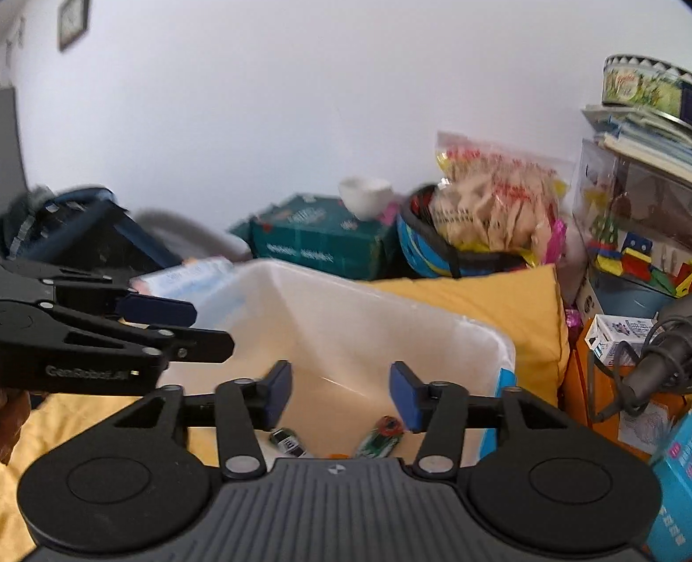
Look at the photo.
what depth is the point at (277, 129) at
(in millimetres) About 702 mm.
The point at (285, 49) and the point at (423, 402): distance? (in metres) About 0.753 m.
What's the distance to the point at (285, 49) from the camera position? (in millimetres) About 589 mm.
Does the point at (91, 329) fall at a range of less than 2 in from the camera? No.
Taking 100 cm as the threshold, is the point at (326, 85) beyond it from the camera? No.
